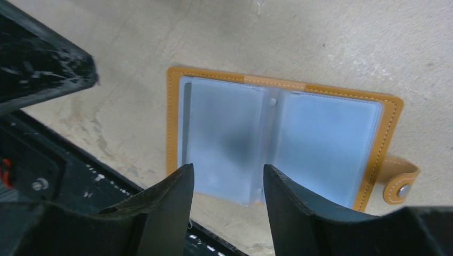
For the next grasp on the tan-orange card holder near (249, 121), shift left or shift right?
right
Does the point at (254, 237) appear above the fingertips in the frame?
no
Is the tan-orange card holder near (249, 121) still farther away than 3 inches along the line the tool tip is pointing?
no
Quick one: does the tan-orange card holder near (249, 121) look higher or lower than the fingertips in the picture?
higher
